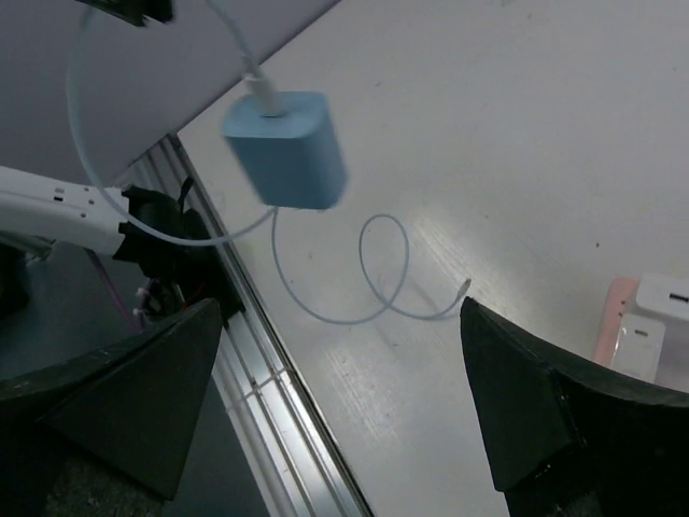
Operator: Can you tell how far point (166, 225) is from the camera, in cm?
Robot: Estimated at 50.0 centimeters.
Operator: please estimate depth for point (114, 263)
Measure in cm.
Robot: Close to 68.0 centimeters.
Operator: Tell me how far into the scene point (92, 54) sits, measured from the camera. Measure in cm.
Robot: Close to 60.9 centimeters.
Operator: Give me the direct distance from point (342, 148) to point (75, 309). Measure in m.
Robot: ~0.493 meters
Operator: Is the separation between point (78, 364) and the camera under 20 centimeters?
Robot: yep
